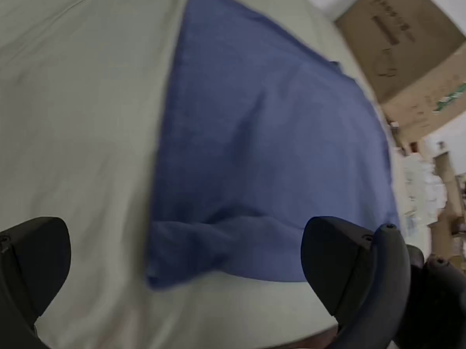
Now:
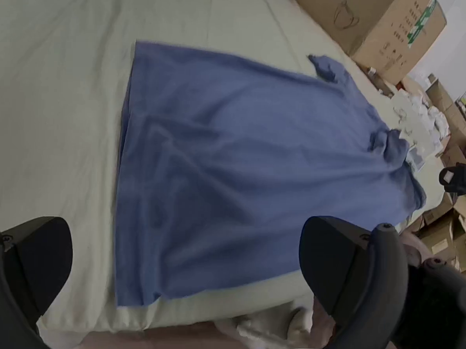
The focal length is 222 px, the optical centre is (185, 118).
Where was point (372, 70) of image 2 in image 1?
[395, 124]
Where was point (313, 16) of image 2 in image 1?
[353, 52]
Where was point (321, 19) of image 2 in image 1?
[360, 58]
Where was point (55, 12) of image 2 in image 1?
out of view
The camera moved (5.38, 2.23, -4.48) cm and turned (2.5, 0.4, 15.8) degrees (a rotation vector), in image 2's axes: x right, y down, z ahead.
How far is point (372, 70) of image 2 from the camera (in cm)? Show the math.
Same point in image 1: (395, 124)
Lens distortion: too large to triangulate
Depth ≈ 74.1 cm
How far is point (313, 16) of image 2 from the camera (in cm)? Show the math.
Same point in image 1: (353, 52)
Lens distortion: too large to triangulate
Depth ≈ 89.2 cm
